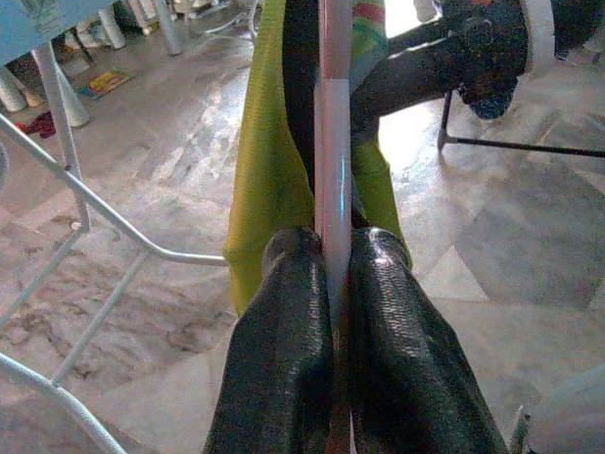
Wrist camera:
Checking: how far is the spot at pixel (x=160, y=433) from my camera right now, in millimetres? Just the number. 753
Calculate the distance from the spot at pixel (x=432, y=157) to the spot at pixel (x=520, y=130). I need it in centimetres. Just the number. 30.7
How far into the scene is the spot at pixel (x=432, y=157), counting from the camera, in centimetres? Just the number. 118.3
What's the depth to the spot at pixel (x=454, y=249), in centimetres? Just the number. 94.6
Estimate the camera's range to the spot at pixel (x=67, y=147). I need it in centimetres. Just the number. 72.9
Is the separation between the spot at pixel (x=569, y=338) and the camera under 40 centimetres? no
